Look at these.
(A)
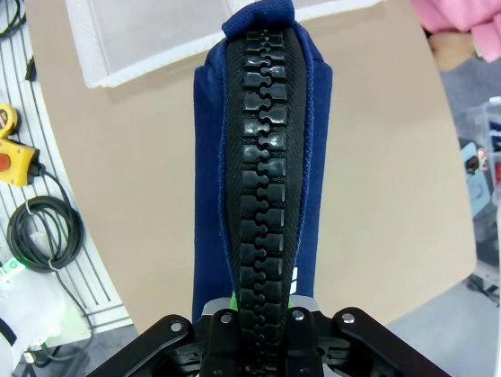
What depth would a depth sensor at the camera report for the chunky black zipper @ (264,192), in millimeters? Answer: 87
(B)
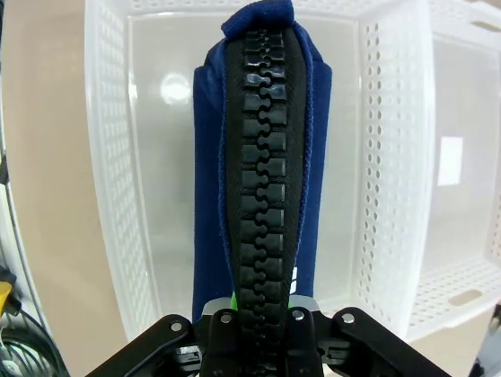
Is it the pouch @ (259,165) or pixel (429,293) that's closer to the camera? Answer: pouch @ (259,165)
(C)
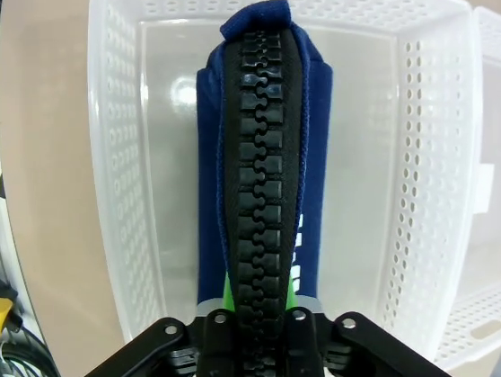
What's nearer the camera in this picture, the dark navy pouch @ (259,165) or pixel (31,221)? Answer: dark navy pouch @ (259,165)
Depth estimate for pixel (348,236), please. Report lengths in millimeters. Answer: 248
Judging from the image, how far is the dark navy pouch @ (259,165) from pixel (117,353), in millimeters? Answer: 71
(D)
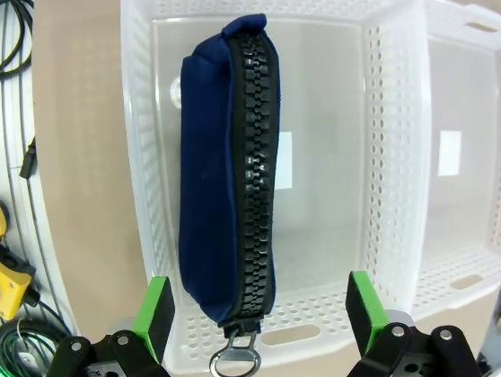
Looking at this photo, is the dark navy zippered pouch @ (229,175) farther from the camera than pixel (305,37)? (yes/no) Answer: no
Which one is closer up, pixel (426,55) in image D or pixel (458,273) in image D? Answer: pixel (426,55) in image D
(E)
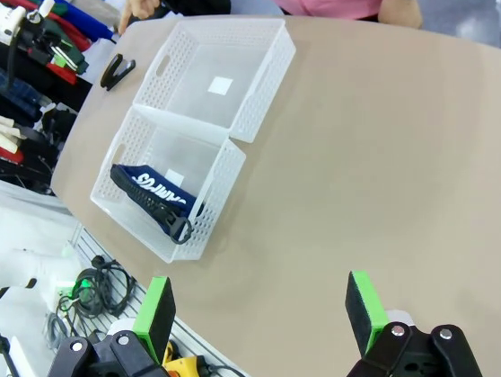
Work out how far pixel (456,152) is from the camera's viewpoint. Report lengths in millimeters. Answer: 368
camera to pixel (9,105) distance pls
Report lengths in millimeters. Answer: 1594
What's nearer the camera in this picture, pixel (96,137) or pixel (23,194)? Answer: pixel (96,137)
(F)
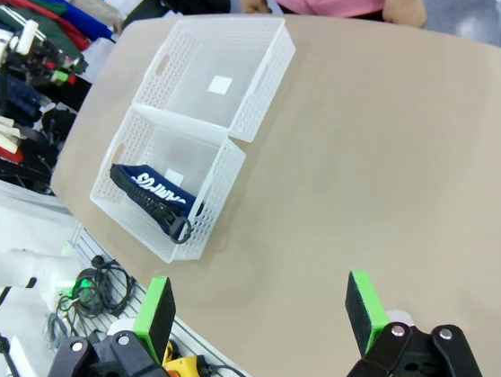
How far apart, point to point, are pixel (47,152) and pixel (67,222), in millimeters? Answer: 1107
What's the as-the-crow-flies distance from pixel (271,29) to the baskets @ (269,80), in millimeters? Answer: 98
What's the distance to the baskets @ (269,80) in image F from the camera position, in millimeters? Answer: 516
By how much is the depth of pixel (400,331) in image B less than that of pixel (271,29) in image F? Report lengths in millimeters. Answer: 279
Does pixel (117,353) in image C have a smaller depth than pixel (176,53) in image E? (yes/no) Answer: yes
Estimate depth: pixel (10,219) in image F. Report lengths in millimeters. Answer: 1619
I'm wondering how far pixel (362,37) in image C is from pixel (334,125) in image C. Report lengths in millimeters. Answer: 70
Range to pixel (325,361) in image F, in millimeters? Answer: 383
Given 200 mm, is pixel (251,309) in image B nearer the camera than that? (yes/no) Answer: yes
